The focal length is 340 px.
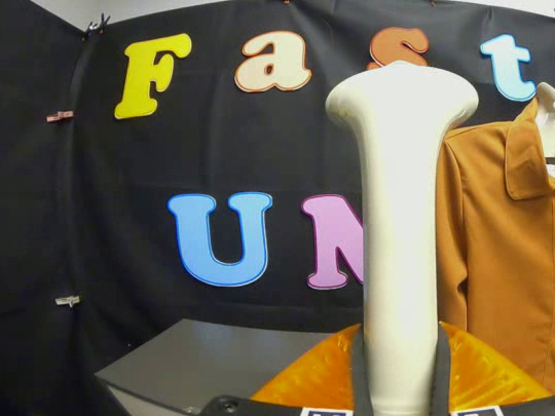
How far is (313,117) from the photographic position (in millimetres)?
943

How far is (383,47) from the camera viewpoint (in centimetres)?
90.2

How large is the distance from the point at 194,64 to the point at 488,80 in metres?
0.967

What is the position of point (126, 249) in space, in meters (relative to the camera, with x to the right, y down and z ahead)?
(-0.510, 0.157, 1.024)

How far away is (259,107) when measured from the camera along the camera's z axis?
37.82 inches

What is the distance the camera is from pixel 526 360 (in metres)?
0.326

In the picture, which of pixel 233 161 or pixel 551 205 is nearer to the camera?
pixel 551 205

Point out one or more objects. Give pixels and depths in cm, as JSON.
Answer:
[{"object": "steamer", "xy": [399, 228], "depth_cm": 12.5}, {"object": "desk", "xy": [200, 367], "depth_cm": 49.7}]

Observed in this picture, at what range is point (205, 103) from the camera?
97.7 centimetres

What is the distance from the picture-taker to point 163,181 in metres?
0.998

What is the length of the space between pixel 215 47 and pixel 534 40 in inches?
45.47

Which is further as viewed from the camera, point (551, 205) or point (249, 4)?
point (249, 4)

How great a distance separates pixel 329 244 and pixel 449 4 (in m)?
1.032

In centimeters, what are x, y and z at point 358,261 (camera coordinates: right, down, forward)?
(22.4, 17.8, 93.7)

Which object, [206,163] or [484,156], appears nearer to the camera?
[484,156]

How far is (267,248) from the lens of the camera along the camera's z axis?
3.173 feet

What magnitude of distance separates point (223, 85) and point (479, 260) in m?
0.896

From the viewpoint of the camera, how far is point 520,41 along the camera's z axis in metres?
0.825
